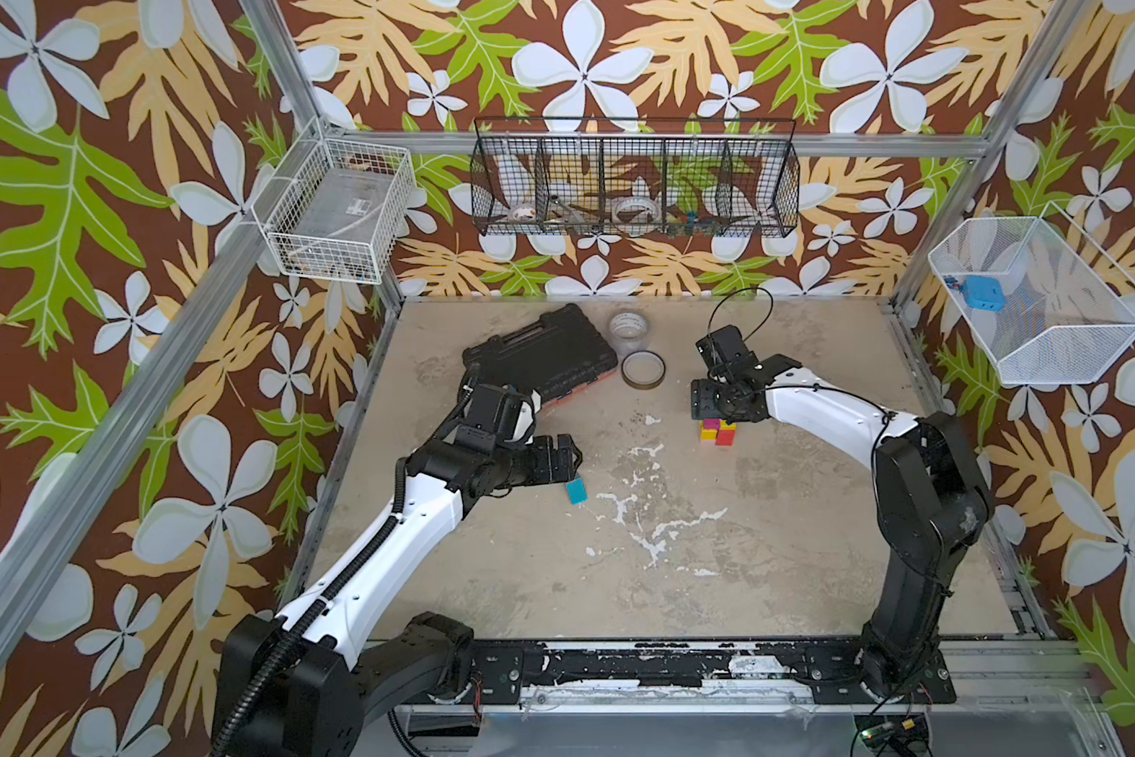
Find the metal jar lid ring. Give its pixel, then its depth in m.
(639, 365), 1.105 m
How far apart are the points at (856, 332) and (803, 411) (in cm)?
64.2
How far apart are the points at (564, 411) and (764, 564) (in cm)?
44.9
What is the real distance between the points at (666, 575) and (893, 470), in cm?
46.8
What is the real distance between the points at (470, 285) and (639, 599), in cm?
78.5
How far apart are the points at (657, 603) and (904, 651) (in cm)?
34.3
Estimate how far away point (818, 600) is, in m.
0.827
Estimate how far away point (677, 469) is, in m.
0.961
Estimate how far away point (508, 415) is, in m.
0.650
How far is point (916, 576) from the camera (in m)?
0.545
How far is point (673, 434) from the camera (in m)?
1.001
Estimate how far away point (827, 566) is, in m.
0.858
